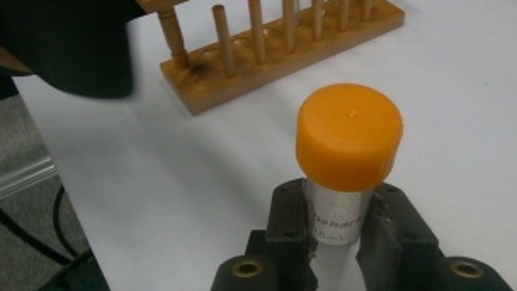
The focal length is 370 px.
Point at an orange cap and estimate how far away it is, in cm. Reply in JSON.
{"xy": [351, 119], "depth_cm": 5.9}
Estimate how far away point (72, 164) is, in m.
0.283
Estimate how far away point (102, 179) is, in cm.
27.2
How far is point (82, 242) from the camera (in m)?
1.002
